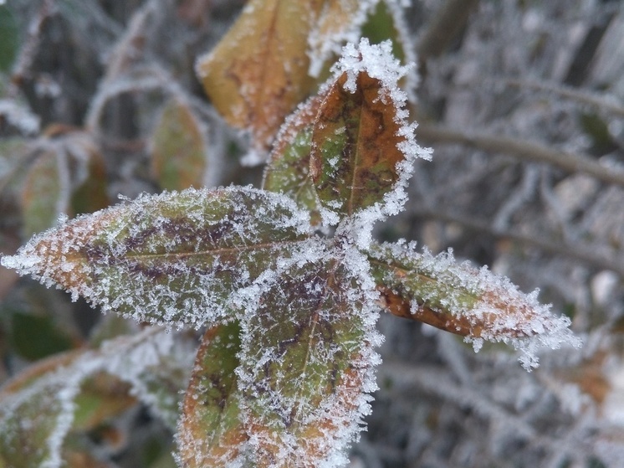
The brown leaf at pixel x=355, y=146 has a depth from the camera of 121 millimetres.
From the lens, the spot at pixel x=310, y=56 is about 155 millimetres away.
The spot at pixel x=255, y=331 has a depth from the camera of 119 millimetres.
The z-distance from the camera to the spot at pixel x=284, y=392 is 117 millimetres.
The distance between the camera and the spot at pixel x=451, y=317 comes out to 117 millimetres.
